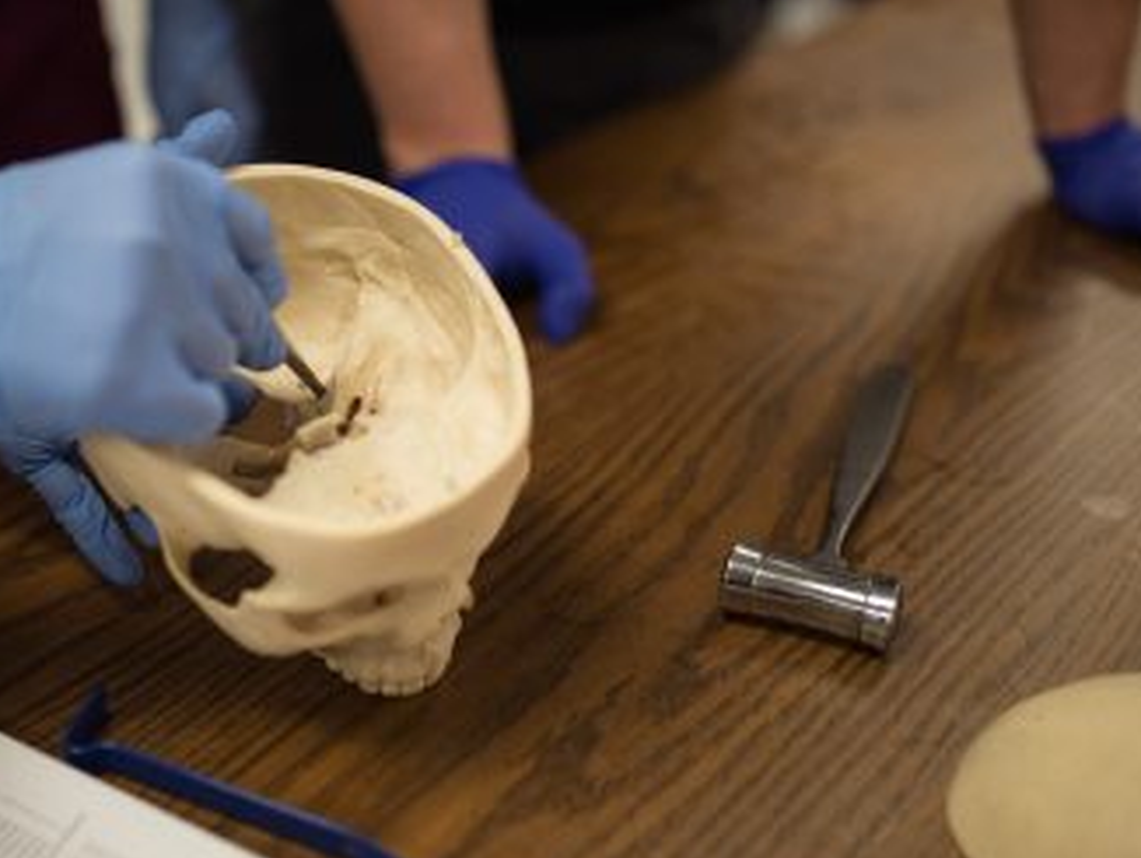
(1) To pick up the silver metal handle at [866, 453], how wide is it across? Reply in plain English.
Solution: That'd be about 1.9 centimeters.
(2) For my depth test, please say which of the blue nitrile glove at [71, 309] and the silver metal handle at [866, 453] is the farther object. Reply in plain English.
Solution: It's the silver metal handle.
(3) I'd like to know the distance between the blue nitrile glove at [71, 309] and the silver metal handle at [866, 453]. Reply in plain English.
Solution: 36.8 centimeters
